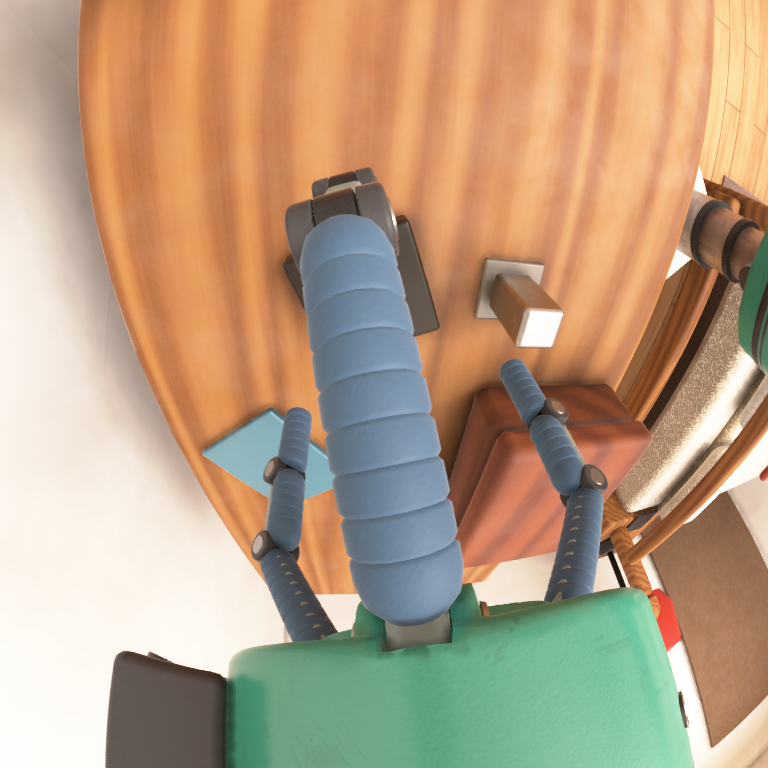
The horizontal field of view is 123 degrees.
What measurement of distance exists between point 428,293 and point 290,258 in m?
0.094

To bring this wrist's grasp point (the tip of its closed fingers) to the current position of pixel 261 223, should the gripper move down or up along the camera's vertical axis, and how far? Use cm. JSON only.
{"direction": "up", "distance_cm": 8.3}

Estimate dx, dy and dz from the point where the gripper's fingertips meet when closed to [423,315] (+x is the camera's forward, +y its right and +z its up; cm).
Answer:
(6.8, 2.4, 2.5)

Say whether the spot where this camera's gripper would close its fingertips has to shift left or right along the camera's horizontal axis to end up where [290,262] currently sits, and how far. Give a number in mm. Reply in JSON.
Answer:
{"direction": "left", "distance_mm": 62}

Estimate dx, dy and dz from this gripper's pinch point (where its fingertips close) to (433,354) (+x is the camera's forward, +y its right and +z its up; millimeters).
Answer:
(112, 37, 2)

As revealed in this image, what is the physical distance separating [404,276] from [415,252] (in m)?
0.018

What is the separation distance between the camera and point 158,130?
0.153 metres

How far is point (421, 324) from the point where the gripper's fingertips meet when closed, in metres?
0.078

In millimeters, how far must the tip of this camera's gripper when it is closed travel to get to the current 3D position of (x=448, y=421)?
185

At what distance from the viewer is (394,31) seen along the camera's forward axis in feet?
0.437

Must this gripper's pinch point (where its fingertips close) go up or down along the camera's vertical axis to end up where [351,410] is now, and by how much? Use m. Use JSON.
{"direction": "down", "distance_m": 0.025}

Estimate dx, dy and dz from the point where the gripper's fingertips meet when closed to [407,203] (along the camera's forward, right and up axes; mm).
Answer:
(33, 12, 93)

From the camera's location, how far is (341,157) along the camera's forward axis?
0.185 metres

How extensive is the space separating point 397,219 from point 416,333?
82 mm

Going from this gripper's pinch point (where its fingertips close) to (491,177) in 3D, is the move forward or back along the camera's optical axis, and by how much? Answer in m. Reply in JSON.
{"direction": "forward", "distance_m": 0.023}

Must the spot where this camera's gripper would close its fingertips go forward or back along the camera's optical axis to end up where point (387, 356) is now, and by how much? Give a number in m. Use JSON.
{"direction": "back", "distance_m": 0.129}

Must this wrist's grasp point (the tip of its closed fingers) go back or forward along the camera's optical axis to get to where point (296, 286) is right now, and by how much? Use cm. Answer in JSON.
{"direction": "forward", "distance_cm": 4.6}

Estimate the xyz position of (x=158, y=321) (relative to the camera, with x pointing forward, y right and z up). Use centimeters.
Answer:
(24.2, -18.0, 5.0)

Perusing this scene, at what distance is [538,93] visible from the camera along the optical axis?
15.8 cm

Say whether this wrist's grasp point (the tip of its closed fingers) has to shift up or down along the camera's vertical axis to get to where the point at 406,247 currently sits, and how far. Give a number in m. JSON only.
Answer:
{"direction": "up", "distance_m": 0.063}
